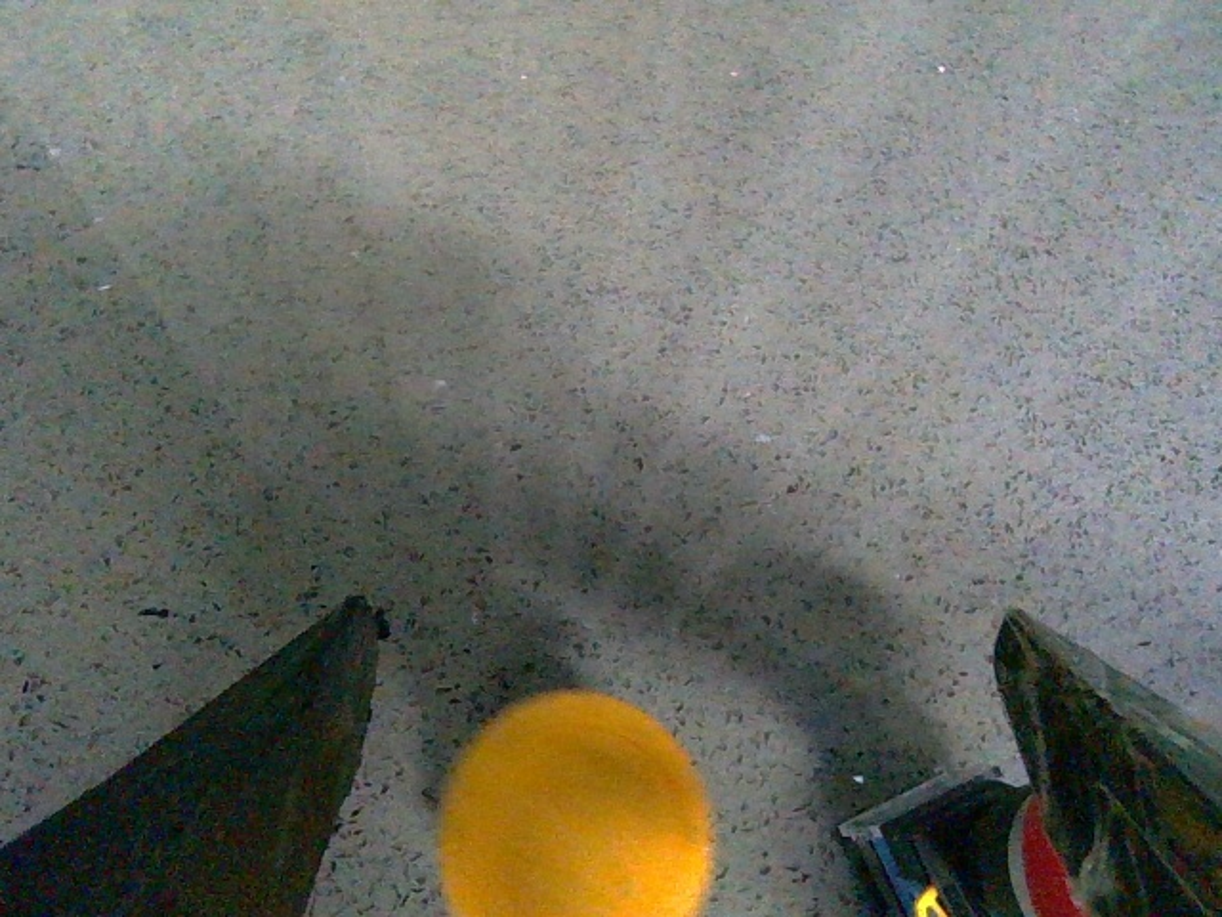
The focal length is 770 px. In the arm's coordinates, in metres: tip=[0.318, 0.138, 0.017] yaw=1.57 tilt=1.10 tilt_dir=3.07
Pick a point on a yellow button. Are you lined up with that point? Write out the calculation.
Yellow button: pixel (575, 803)
Where the gripper would land if lowered vertically: (589, 762)
Offset right in the picture ≈ -0.011 m
Offset up in the picture ≈ -0.020 m
Picture right, in the arm's axes = (cos(yaw), sin(yaw)) = (cos(1.57), sin(1.57)) = (0.001, 1.000)
Picture up, in the arm's axes = (-sin(yaw), cos(yaw)) = (-1.000, 0.001)
Move = offset right × picture right + offset up × picture up = -0.011 × (0.001, 1.000) + (-0.020) × (-1.000, 0.001) = (0.020, -0.011) m
Goal = tip + move = (0.318, 0.138) + (0.020, -0.011) = (0.338, 0.127) m
Length of the move = √(0.020² + (-0.011)²) = 0.023 m
Lined up (within 0.02 m)? 0.023 ≥ 0.02, so no
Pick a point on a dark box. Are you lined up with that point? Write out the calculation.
Dark box: pixel (948, 851)
Where the gripper would land if lowered vertically: (589, 762)
Offset right in the picture ≈ 0.063 m
Offset up in the picture ≈ -0.020 m
Picture right, in the arm's axes = (cos(yaw), sin(yaw)) = (cos(1.57), sin(1.57)) = (0.001, 1.000)
Picture up, in the arm's axes = (-sin(yaw), cos(yaw)) = (-1.000, 0.001)
Move = offset right × picture right + offset up × picture up = 0.063 × (0.001, 1.000) + (-0.020) × (-1.000, 0.001) = (0.020, 0.063) m
Goal = tip + move = (0.318, 0.138) + (0.020, 0.063) = (0.338, 0.201) m
Length of the move = √(0.020² + 0.063²) = 0.066 m
Lined up (within 0.02 m)? 0.066 ≥ 0.02, so no
